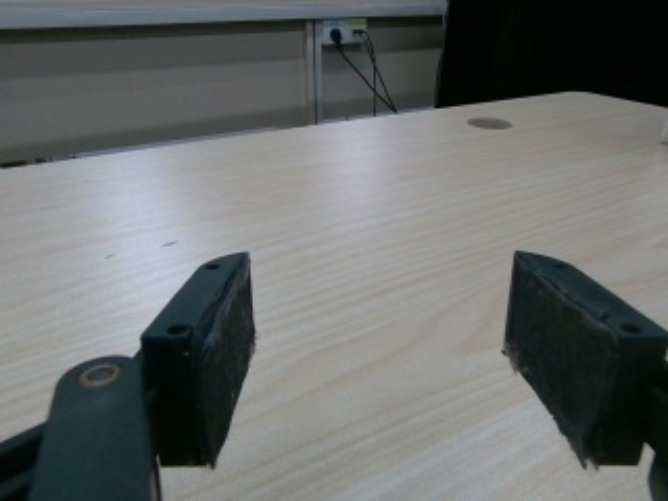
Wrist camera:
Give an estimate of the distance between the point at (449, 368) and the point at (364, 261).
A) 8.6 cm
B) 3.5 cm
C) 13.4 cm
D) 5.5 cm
A) 8.6 cm

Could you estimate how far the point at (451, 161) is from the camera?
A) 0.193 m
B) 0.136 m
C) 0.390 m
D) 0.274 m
C) 0.390 m

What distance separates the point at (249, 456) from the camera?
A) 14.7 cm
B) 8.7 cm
A) 14.7 cm

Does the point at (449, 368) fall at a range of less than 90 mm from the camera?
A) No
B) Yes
A) No

